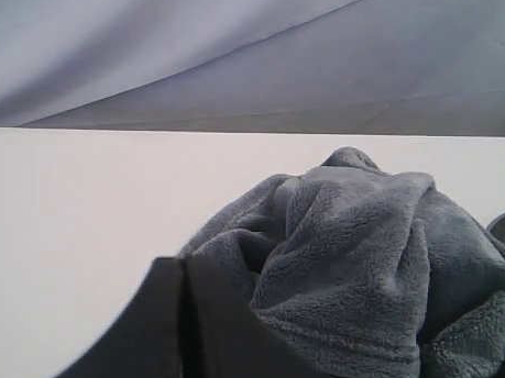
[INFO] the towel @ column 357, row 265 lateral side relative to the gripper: right
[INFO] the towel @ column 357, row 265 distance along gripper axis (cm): 16
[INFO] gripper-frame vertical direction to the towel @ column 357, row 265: down
